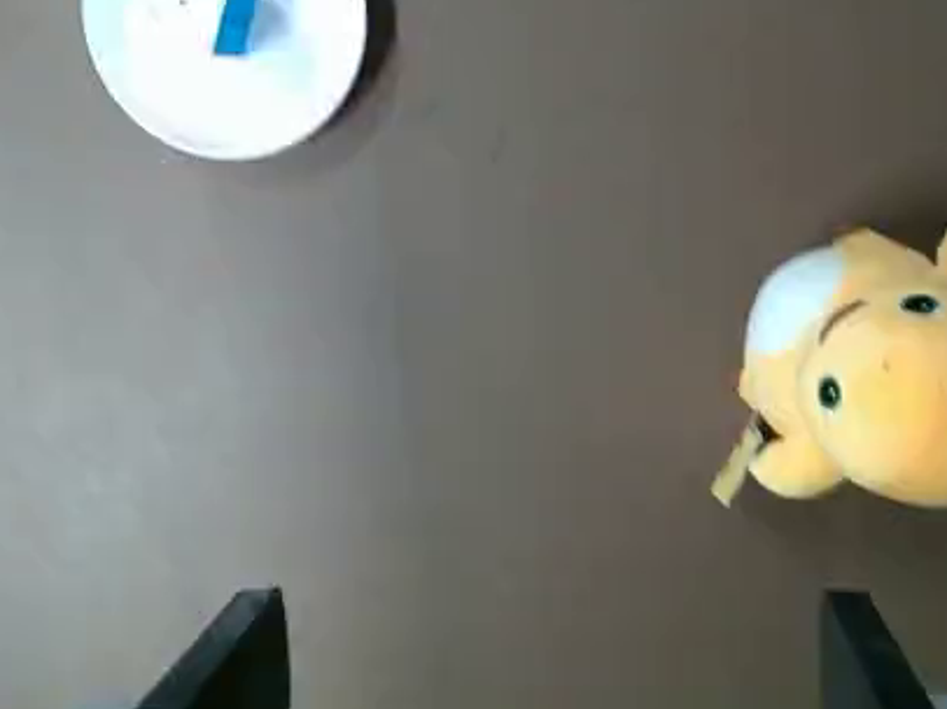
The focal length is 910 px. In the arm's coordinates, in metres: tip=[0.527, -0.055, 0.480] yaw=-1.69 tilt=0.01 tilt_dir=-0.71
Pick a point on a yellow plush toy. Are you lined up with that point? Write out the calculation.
Yellow plush toy: pixel (889, 406)
Where the gripper would land: (598, 284)
Gap right in the image ≈ 0.137 m
Gap up in the image ≈ -0.034 m
Image right, in the arm's axes = (cos(yaw), sin(yaw)) = (cos(-1.69), sin(-1.69)) = (-0.119, -0.993)
Image up, in the arm's axes = (-sin(yaw), cos(yaw)) = (0.993, -0.119)
Move = gap right · image right + gap up · image up = 0.137 · (-0.119, -0.993) + (-0.034) · (0.993, -0.119) = (-0.050, -0.132) m
Goal = tip + move = (0.527, -0.055) + (-0.050, -0.132) = (0.477, -0.187) m
Distance to move = √((-0.050)² + (-0.132)²) = 0.141 m
Lined up (within 0.02 m)? 0.141 ≥ 0.02, so no
